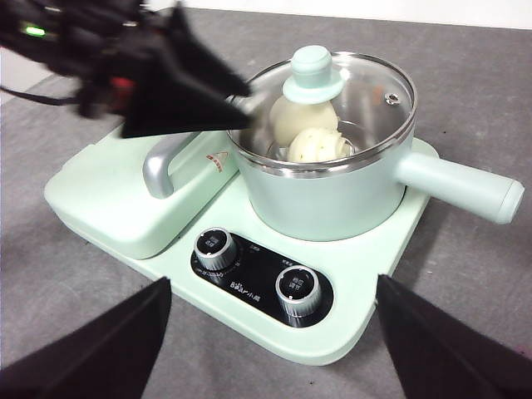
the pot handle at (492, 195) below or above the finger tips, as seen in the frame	above
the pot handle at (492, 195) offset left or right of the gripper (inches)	right: 5.7
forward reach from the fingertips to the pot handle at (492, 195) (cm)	12.8
